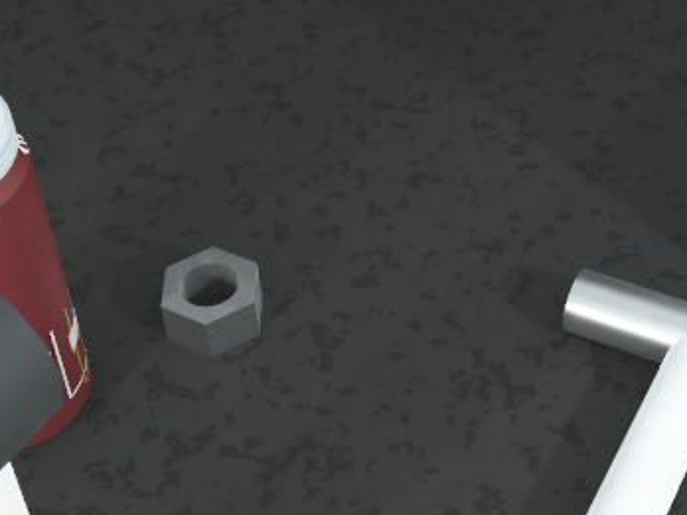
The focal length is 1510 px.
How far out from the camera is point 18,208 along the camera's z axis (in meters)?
0.52

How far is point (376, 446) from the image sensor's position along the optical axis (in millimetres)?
587

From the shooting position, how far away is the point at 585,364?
1.995 feet

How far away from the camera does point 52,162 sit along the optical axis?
2.358ft

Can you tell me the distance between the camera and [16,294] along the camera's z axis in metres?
0.54

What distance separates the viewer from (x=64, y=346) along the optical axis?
0.58 m
